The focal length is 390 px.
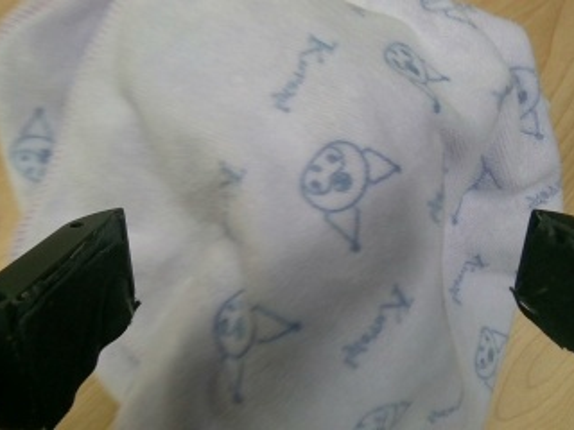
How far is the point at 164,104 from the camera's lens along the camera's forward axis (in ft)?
0.412

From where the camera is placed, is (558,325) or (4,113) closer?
(558,325)

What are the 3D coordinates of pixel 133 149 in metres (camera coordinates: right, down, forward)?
(-0.055, -0.023, 0.138)

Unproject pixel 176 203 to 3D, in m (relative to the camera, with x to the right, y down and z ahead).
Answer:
(-0.039, -0.004, 0.137)

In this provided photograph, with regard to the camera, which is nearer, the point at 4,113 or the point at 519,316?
the point at 4,113

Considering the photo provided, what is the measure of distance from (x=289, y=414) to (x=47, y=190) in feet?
0.402

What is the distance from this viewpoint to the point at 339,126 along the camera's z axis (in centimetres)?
11.4

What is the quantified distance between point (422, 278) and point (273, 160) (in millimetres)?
59

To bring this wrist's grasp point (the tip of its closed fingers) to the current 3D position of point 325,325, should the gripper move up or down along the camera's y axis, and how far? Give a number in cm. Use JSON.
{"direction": "down", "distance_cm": 2.5}

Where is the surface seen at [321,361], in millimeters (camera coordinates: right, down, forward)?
(10, 44, 117)

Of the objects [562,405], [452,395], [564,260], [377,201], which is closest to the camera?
[564,260]

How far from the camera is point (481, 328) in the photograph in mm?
164

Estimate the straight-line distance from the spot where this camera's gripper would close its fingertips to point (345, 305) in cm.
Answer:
2.1

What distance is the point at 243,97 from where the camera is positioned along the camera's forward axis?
0.397 ft

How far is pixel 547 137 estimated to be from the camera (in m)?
0.155

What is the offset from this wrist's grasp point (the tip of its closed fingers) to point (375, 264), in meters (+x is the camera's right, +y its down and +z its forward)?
(0.018, 0.007, 0.002)

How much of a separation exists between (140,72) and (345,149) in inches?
2.96

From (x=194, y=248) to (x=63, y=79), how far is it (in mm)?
86

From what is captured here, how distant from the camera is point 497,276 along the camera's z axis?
0.167 metres

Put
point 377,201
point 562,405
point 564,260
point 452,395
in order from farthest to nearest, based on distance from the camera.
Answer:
point 562,405 → point 452,395 → point 377,201 → point 564,260

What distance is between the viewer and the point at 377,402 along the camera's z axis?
0.399ft

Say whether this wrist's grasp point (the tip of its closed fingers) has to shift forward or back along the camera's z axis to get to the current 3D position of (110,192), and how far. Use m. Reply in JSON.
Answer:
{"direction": "forward", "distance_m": 0.026}

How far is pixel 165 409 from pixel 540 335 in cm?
17.5

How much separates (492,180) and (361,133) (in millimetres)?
73

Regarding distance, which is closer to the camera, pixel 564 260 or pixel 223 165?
pixel 564 260

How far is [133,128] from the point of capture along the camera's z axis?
137 mm

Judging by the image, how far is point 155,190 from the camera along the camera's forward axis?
0.455 feet
